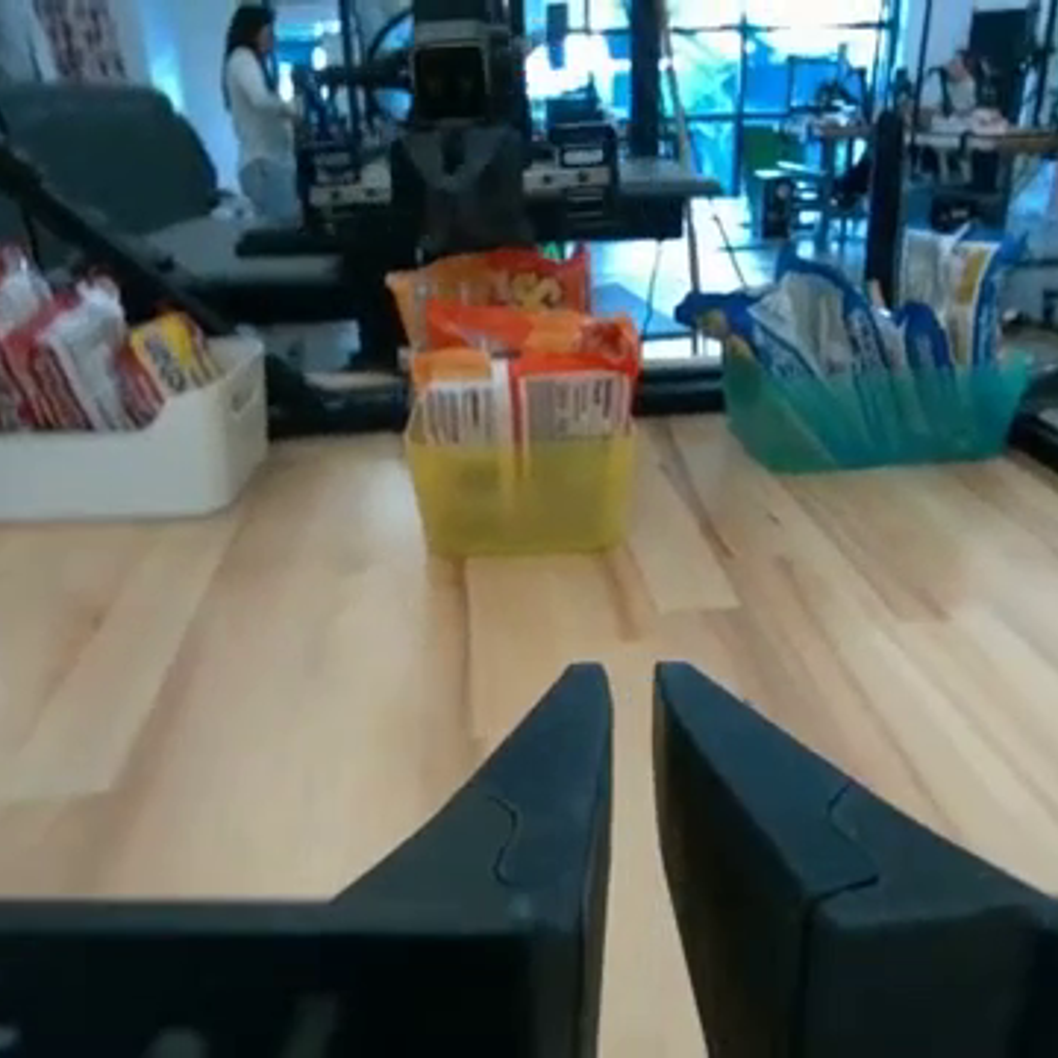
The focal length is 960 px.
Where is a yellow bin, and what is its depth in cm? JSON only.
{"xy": [512, 501], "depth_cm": 51.3}
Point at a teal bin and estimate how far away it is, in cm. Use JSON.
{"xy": [871, 421], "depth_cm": 61.9}
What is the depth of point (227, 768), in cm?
36.6
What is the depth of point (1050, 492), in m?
0.589
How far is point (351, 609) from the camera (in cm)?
47.9
